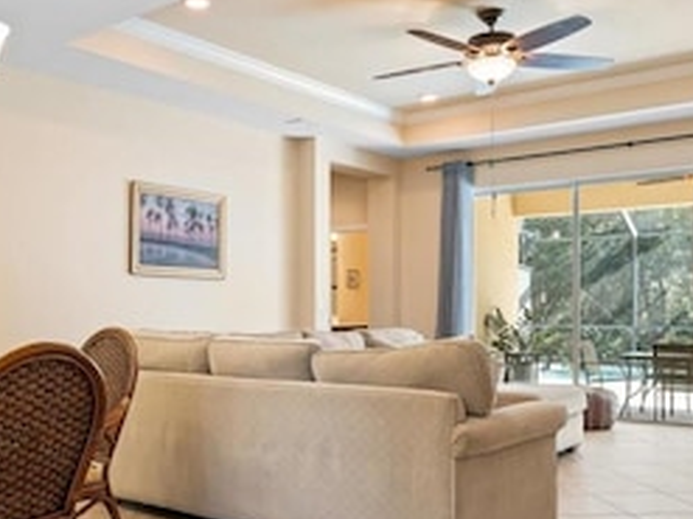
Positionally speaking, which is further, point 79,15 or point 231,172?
point 231,172

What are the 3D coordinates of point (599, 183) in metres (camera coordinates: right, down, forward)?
(2.36, -0.69, 7.86)

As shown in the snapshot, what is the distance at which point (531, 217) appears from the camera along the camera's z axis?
27.5 feet

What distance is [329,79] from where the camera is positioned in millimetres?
6753

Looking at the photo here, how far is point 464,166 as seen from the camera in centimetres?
835

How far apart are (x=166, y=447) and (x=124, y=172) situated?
113 inches

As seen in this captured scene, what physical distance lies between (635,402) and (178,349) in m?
5.39

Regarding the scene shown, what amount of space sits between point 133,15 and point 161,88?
4.84 ft

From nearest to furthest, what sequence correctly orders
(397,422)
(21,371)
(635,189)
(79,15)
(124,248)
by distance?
(21,371)
(397,422)
(79,15)
(124,248)
(635,189)

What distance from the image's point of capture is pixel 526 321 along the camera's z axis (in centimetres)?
834

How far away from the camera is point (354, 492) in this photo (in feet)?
10.1

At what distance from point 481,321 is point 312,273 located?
2041 mm

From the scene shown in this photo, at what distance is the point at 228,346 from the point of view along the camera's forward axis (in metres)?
3.65

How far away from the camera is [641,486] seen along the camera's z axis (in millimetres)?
4736

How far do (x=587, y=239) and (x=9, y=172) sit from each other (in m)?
5.38

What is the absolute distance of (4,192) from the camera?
517cm

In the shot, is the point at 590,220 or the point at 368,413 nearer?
the point at 368,413

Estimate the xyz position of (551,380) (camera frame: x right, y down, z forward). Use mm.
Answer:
(2050, 1255, 8203)

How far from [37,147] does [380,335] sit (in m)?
2.75

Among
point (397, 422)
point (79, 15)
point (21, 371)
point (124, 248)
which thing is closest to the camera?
point (21, 371)

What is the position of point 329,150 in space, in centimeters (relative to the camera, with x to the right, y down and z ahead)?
(-20, -104, 784)

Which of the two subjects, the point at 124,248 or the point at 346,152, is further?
the point at 346,152

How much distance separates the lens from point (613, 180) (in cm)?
774
